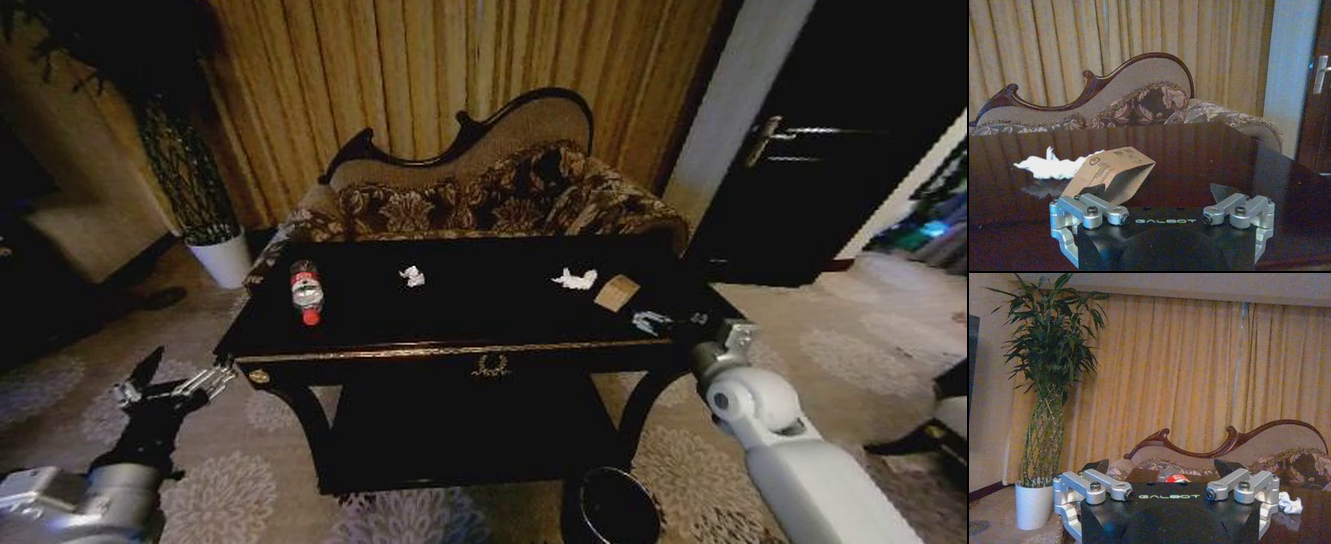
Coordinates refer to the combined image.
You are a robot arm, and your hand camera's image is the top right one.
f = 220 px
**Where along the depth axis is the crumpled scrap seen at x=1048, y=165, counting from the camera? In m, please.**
0.309 meters or so.

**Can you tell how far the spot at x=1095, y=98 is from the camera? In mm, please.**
I'd say 1689 millimeters.

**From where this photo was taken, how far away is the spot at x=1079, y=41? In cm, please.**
Around 204.0 centimeters.

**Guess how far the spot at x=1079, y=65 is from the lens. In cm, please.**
Roughly 210.4 centimeters from the viewpoint.

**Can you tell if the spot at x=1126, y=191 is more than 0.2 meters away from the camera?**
yes

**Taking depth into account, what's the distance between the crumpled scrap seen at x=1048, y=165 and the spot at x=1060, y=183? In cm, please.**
Around 3.3 centimeters, point to point.

